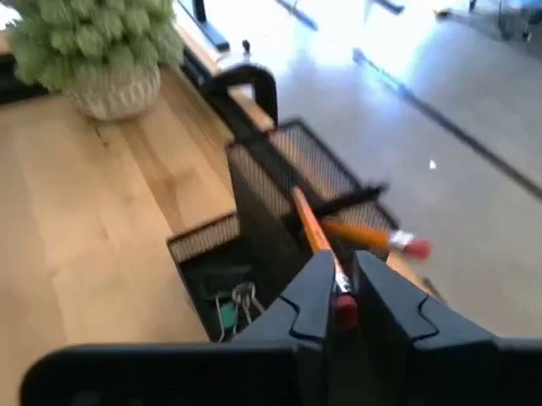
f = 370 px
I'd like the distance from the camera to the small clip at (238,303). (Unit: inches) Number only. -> 10.1
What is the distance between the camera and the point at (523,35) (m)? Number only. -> 2.323
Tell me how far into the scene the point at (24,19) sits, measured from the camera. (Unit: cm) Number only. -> 31.3
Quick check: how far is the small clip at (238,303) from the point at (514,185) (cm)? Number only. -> 162.4
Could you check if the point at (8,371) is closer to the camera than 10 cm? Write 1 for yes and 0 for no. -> 0
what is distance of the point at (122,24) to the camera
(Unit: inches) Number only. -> 12.6
